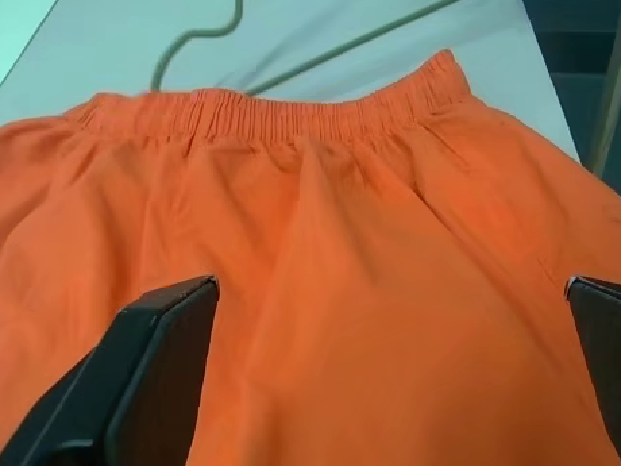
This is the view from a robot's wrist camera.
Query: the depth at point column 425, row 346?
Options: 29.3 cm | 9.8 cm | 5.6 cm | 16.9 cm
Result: 16.9 cm
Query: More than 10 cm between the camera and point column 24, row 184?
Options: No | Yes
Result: Yes
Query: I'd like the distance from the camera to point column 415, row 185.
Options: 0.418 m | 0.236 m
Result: 0.236 m
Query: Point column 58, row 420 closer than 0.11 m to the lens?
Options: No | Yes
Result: Yes
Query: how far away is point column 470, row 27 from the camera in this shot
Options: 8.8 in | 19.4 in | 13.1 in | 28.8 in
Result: 13.1 in
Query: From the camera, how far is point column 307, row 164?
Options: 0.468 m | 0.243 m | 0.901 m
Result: 0.243 m
